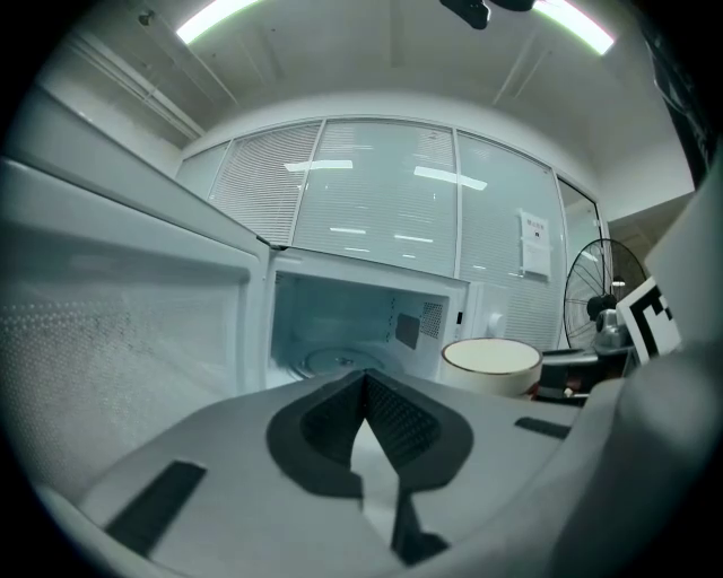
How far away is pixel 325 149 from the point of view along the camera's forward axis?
109.7cm

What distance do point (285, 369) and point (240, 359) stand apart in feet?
0.488

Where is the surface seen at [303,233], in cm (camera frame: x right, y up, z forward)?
(-39.4, 36.9, 107.5)

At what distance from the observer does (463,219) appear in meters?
0.982

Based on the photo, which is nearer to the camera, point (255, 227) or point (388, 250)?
point (388, 250)

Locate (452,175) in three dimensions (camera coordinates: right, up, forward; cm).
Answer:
(63.9, 80.2, 99.8)

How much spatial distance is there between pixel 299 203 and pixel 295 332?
0.992 m

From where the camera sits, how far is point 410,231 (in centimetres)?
100.8

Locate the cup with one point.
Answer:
(493, 365)

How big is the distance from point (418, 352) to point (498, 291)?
199 mm

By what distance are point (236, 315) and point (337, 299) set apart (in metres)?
0.346

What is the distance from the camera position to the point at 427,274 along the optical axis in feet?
0.869

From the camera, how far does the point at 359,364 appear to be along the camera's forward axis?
1.185 feet

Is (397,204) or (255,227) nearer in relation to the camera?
(397,204)

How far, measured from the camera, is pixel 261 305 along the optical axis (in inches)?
7.41

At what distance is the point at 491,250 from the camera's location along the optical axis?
0.960m

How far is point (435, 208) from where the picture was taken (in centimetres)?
100.0

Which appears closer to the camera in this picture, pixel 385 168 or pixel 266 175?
pixel 385 168
